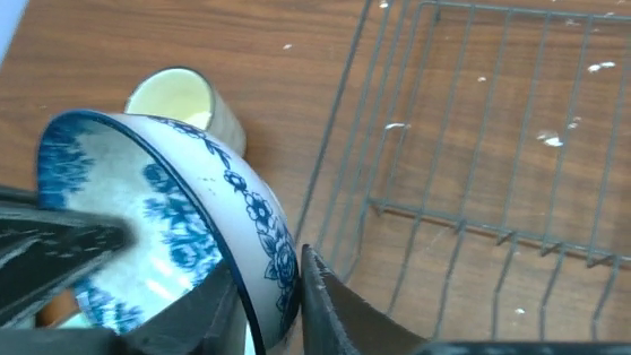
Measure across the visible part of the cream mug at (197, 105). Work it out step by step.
Actual size ≈ 9.0 cm
Opposite edges: (139, 84), (236, 119)
Size in pixels = sqrt((236 - 139)^2 + (119 - 84)^2) = 103 px
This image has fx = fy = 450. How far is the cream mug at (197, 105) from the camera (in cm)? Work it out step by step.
Depth = focal length * actual size / size in pixels = 450 * 9.0 / 103 = 39.3 cm
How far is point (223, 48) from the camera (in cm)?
48.2
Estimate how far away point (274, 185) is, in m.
0.424
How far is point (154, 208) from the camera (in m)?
0.188
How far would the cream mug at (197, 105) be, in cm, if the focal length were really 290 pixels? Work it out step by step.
Depth = focal length * actual size / size in pixels = 290 * 9.0 / 103 = 25.3 cm
